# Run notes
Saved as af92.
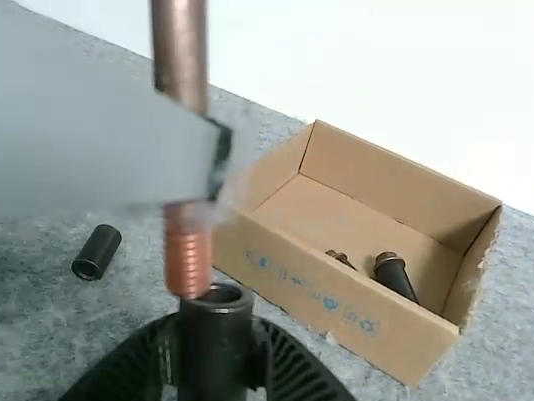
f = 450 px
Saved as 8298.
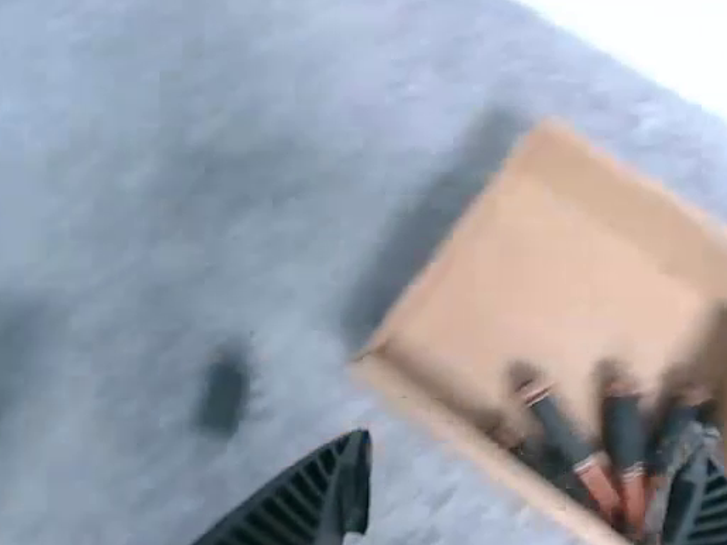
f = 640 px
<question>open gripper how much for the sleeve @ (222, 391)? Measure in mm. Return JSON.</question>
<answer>{"result_mm": 21}</answer>
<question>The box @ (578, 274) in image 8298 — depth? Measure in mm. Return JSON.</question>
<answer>{"result_mm": 326}</answer>
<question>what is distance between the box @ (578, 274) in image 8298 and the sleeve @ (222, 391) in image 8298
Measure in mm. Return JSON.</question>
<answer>{"result_mm": 184}</answer>
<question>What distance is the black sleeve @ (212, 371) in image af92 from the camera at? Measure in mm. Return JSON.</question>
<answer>{"result_mm": 110}</answer>
